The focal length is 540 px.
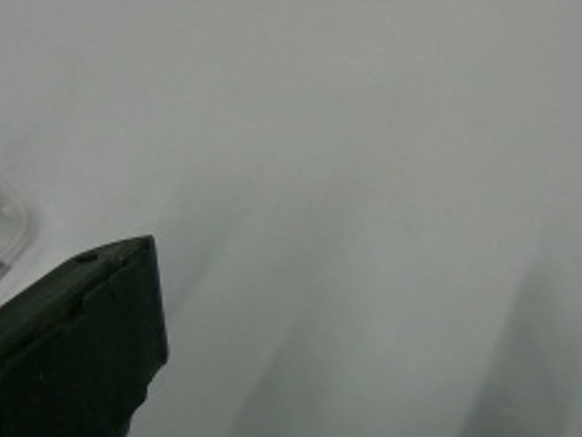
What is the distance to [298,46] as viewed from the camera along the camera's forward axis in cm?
18.0

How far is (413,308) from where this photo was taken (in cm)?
13.4

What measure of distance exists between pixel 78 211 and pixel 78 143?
22 mm

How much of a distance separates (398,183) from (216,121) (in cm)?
5.6

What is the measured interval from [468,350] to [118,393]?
84mm

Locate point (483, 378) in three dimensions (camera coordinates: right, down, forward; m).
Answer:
(0.047, 0.039, 0.125)

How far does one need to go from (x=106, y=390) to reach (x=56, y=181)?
0.301 ft

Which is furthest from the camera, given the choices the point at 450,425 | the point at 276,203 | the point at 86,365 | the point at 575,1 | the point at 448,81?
the point at 575,1

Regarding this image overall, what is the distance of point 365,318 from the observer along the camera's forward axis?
13.4cm

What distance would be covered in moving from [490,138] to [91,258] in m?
0.122

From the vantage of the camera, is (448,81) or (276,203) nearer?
(276,203)

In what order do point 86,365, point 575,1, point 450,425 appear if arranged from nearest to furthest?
point 86,365
point 450,425
point 575,1

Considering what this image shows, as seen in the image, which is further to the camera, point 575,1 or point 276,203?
point 575,1

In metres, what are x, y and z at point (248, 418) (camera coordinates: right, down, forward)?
(-0.009, 0.045, 0.123)

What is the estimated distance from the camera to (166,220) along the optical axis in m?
0.148

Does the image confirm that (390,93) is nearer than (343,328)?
No

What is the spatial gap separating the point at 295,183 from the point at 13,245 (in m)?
0.071

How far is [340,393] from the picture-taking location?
12.4 centimetres

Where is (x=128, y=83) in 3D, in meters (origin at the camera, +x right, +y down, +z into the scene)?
(-0.047, -0.040, 0.172)

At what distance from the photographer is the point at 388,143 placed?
16.0cm

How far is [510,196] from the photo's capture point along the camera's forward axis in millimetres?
151

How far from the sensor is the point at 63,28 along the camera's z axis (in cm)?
18.3

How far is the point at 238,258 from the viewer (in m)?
0.142
